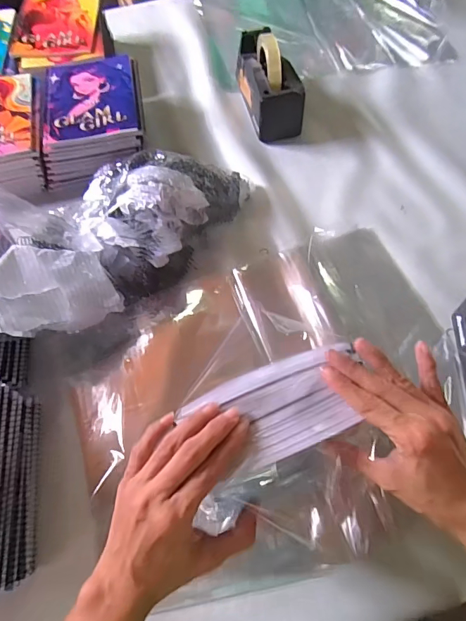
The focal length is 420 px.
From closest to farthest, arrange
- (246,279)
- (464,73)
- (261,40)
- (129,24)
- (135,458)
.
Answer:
(135,458), (246,279), (261,40), (464,73), (129,24)

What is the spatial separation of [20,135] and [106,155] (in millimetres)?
130

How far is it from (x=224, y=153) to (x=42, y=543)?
61.7 centimetres

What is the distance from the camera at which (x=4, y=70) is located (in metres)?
0.729

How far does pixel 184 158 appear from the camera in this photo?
23.62 inches

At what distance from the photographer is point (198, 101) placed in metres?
0.785

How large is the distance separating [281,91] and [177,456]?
23.70 inches

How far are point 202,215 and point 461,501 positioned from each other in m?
0.475

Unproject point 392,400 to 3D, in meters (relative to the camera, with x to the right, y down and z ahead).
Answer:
(0.116, 0.066, 0.303)

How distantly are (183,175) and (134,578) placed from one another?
0.474m

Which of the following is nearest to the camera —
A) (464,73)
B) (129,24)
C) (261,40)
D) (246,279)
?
(246,279)

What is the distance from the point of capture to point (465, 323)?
51.8cm

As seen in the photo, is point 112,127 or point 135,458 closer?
point 135,458

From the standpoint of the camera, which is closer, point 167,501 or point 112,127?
point 167,501

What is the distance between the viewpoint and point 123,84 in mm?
694

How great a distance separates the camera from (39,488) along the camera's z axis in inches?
19.13

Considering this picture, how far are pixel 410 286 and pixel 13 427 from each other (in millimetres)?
536

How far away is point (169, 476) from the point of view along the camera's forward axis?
0.921 feet

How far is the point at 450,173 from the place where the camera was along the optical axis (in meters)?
0.671

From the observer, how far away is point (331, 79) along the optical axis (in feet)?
2.599

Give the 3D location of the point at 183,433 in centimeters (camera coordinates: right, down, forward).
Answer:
(-3.6, 8.9, 30.2)

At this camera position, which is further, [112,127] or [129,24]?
[129,24]

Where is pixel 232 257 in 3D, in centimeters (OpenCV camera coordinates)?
(-0.1, -8.0, 62.2)
